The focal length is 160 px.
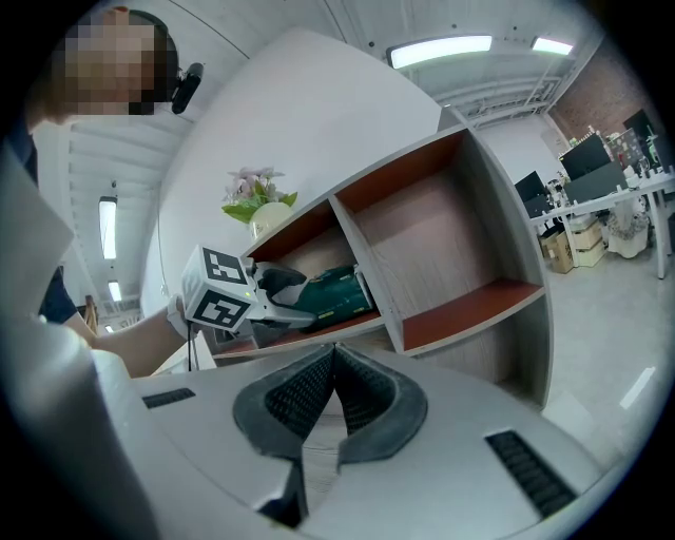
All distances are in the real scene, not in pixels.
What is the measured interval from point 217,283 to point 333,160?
37.8 cm

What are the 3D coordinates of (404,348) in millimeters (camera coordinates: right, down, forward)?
(104, 127, 223)

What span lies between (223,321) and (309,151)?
45.0 cm

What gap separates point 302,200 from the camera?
39.8 cm

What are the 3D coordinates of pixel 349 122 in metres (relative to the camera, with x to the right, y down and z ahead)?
(0.030, -0.384, 0.336)

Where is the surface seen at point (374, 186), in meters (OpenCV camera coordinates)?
(0.065, -0.144, 0.259)

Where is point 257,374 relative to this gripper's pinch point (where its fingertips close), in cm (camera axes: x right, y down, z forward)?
(-3.0, -0.3, -4.5)

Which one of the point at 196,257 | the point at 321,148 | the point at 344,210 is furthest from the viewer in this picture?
the point at 321,148

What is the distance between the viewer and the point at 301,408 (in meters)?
0.067

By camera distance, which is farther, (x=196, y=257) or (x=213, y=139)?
(x=213, y=139)

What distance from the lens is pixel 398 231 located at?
12.87 inches

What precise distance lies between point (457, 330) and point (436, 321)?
0.198 ft

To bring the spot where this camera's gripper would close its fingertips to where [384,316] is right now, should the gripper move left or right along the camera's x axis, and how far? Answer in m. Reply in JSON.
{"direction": "right", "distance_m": 0.076}

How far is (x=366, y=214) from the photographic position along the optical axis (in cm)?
34.7

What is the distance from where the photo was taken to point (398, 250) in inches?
13.01

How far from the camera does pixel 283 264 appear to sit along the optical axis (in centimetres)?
44.3

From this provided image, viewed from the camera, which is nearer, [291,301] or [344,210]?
[344,210]

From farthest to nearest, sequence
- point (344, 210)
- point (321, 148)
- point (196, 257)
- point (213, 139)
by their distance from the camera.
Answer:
point (213, 139) > point (321, 148) > point (344, 210) > point (196, 257)

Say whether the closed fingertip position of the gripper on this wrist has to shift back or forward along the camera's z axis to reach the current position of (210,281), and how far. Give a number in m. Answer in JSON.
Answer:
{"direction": "forward", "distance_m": 0.027}

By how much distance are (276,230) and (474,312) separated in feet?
1.229

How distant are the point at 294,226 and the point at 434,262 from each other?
291mm

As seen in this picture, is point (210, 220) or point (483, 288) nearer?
point (483, 288)

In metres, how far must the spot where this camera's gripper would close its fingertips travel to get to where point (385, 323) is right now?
0.147

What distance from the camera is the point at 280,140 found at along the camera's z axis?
16.52 inches

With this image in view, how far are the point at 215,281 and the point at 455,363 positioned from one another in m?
0.483

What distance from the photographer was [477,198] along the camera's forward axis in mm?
236

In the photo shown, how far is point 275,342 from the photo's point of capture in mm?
339
